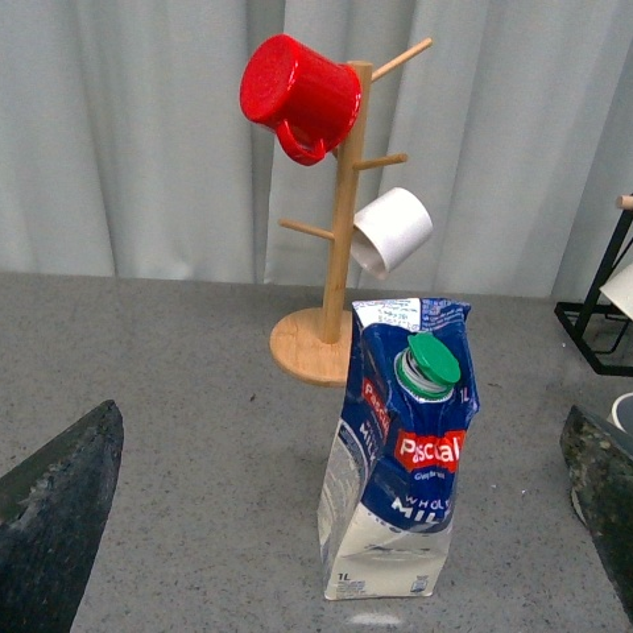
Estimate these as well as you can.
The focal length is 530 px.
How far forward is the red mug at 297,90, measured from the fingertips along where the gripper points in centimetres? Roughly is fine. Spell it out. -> thirty-three centimetres
